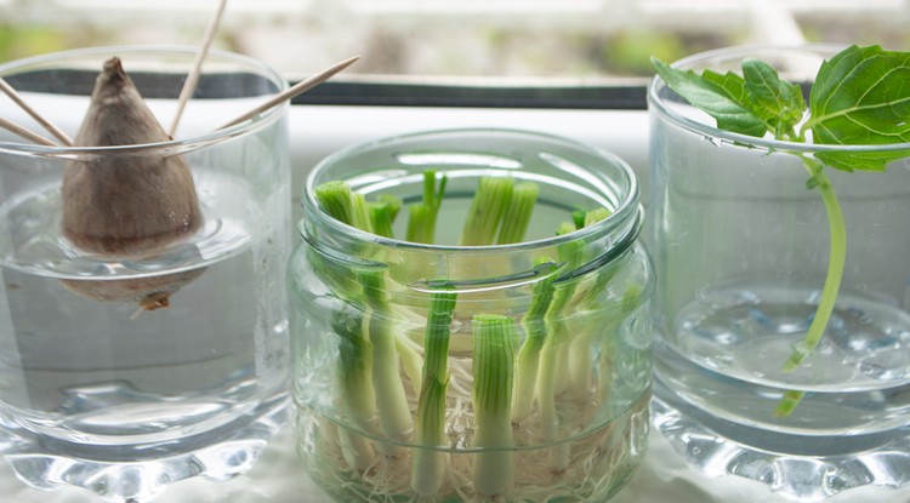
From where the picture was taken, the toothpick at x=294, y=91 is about 0.388 m away.
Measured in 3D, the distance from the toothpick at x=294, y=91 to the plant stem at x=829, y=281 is 0.120 m.
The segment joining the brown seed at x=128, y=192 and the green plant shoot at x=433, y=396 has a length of 0.075 m.
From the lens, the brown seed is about 0.374 m away.
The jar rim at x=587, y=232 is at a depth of 0.366 m.
